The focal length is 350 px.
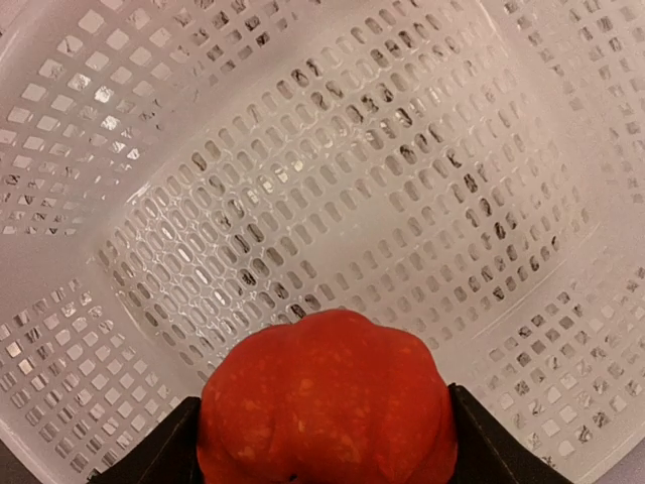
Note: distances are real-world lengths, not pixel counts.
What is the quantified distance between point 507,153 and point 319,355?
160 millimetres

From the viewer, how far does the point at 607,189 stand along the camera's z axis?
16.1 cm

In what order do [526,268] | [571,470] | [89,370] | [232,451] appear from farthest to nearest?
[526,268]
[89,370]
[571,470]
[232,451]

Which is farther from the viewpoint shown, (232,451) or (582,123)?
(582,123)

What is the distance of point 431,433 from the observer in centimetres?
6.8

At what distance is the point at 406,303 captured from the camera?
0.187 metres

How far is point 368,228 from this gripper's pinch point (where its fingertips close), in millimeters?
108

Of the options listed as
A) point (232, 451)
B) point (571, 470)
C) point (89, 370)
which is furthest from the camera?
point (89, 370)

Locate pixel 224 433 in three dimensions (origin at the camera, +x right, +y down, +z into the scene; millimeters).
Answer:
(-20, 44, 68)

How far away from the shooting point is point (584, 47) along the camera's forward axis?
12.1 cm

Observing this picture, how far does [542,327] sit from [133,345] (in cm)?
25.2

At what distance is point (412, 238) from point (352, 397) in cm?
12.5

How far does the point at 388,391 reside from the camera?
7.3 centimetres

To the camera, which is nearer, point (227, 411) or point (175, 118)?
point (227, 411)

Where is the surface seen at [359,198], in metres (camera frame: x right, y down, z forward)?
(0.023, -0.021, 0.178)

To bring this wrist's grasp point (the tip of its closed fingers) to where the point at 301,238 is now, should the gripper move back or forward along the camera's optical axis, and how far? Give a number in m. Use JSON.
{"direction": "forward", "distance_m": 0.089}

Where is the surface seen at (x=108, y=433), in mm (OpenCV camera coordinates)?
(-108, 101, 140)

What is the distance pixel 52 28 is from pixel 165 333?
0.175 meters

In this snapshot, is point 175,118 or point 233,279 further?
point 233,279

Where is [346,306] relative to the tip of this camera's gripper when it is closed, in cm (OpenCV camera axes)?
(1.6, -1.5, 9.5)

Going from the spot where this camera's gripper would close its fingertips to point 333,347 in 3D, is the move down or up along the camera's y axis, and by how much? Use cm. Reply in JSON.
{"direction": "up", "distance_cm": 2.6}

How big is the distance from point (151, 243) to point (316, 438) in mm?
162

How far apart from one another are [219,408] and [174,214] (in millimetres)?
134

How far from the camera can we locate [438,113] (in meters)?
0.168

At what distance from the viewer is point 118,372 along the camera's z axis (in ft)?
0.544

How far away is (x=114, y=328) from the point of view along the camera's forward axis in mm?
180

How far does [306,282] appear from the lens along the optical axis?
0.187 meters
